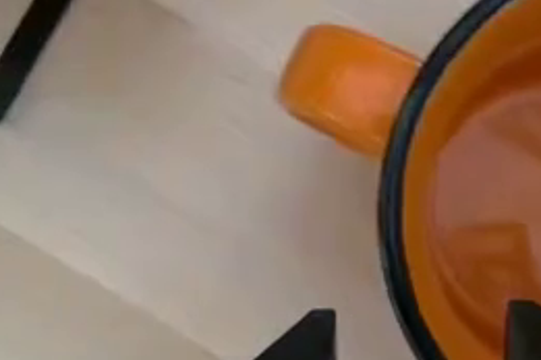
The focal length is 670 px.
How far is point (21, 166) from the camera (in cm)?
23.3
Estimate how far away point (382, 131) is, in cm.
14.6
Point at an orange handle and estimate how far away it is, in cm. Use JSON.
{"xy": [349, 75], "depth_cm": 14.7}
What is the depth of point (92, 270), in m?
0.233
